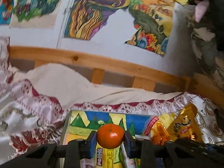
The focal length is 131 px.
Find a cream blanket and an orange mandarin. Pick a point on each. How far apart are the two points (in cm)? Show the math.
Cream blanket: at (67, 82), depth ≈ 45.6 cm
Orange mandarin: at (110, 136), depth ≈ 13.8 cm
Gap in the image plane ≈ 19.2 cm
Depth gap = 45.6 − 13.8 = 31.8 cm
Straight-line distance = √(gap in the image plane² + depth gap²) = √(19.2² + 31.8²) = 37.1 cm
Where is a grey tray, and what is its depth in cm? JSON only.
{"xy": [64, 130], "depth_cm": 30.8}
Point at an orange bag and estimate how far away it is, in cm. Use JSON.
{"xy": [159, 132], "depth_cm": 31.2}
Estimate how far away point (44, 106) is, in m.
0.340
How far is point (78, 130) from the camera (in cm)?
34.5
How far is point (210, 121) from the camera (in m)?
0.389
